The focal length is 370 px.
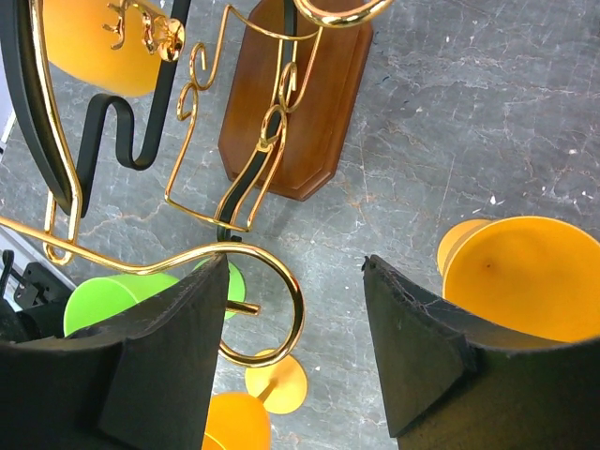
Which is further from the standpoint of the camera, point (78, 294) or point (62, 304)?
point (62, 304)

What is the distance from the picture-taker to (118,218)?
0.473 metres

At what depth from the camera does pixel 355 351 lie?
387 mm

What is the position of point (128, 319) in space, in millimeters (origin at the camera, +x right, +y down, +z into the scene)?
(-40, 22, 85)

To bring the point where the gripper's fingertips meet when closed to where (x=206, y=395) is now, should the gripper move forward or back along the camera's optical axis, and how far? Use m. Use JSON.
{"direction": "back", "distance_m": 0.036}

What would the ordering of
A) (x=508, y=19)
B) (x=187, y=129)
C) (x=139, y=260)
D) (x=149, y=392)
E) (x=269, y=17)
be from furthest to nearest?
(x=139, y=260) > (x=187, y=129) > (x=269, y=17) > (x=508, y=19) > (x=149, y=392)

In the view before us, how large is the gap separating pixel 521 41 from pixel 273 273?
329mm

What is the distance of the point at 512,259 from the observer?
27.9cm

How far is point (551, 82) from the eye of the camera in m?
0.322

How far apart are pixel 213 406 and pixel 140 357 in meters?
0.253

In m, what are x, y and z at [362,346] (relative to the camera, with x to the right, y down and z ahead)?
(0.066, 0.126, 0.384)

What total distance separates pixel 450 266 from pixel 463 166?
180 mm

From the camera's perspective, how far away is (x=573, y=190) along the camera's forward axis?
0.321m

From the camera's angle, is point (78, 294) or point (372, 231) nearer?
point (78, 294)

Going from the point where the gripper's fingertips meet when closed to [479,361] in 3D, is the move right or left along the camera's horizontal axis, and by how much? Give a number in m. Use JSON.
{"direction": "right", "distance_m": 0.030}

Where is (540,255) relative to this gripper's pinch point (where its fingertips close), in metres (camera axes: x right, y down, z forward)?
(0.166, 0.003, 0.098)

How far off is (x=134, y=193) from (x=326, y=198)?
251 millimetres

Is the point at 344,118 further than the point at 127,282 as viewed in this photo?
Yes

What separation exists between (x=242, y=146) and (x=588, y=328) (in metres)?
0.337

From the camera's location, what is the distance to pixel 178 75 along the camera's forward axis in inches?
17.21

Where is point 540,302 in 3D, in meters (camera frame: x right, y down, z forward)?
(0.159, 0.050, 0.239)

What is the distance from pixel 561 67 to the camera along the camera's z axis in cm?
31.9

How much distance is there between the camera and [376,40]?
1.198ft

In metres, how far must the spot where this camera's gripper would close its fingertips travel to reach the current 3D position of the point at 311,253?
0.247

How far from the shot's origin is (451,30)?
0.344 meters

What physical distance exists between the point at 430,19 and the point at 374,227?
20.8 cm

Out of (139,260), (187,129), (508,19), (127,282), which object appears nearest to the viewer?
(127,282)
